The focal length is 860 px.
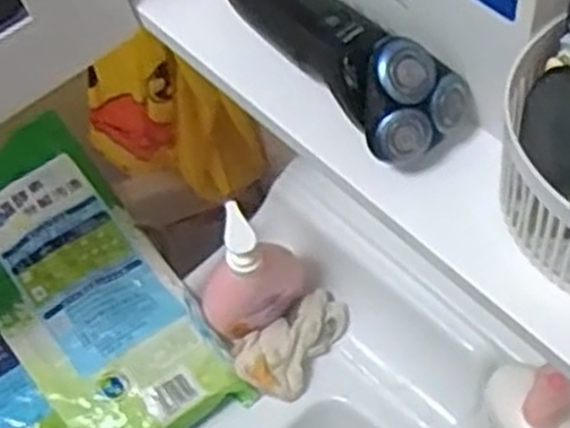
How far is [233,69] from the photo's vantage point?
1.590ft

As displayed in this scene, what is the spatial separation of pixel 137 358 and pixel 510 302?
39.8cm

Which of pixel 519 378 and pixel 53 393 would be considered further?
pixel 53 393

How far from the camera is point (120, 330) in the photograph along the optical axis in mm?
742

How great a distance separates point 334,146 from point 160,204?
455 millimetres

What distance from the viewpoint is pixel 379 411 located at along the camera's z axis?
0.742 meters

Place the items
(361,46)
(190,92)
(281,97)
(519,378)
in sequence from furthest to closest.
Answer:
1. (190,92)
2. (519,378)
3. (281,97)
4. (361,46)

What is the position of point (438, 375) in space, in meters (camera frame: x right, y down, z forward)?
(0.134, 0.142, 0.741)

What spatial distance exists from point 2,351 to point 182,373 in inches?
5.72

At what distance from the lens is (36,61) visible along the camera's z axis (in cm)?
49.2

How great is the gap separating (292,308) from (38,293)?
211 mm

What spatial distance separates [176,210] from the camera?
0.899 meters

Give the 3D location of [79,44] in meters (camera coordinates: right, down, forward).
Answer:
(-0.109, -0.091, 0.503)

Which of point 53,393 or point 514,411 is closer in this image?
point 514,411

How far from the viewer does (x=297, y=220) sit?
791 millimetres

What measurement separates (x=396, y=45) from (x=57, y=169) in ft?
1.600

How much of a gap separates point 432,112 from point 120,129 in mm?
492

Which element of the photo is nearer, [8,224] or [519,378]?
[519,378]

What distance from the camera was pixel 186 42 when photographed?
495 millimetres

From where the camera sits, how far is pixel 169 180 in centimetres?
87.5

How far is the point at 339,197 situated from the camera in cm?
76.5

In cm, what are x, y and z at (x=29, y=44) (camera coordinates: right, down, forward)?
(-13.0, -8.6, 48.3)

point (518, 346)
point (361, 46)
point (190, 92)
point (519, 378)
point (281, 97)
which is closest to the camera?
point (361, 46)
